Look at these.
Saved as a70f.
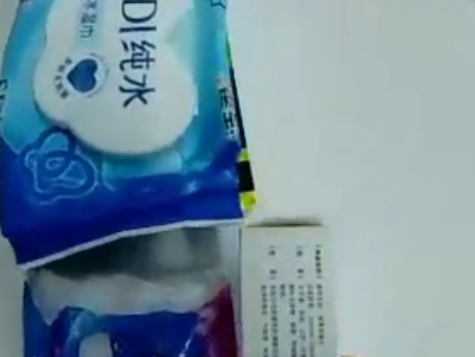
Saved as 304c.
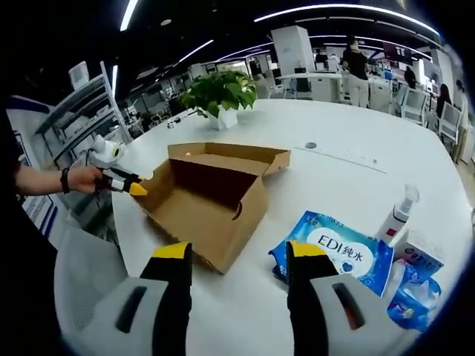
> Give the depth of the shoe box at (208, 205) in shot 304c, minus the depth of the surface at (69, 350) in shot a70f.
242 mm
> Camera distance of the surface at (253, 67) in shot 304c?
4955 mm
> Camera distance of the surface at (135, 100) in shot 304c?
4386 mm
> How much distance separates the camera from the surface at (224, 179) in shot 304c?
321 mm
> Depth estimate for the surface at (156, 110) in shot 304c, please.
4667 mm
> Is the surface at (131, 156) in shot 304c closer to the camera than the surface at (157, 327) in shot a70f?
no
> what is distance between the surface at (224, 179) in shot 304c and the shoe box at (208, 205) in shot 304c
76 mm
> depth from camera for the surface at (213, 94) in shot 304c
600 mm
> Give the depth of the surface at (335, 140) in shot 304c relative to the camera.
434 mm
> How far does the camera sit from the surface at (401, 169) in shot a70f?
187 mm
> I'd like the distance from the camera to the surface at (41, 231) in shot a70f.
122 mm
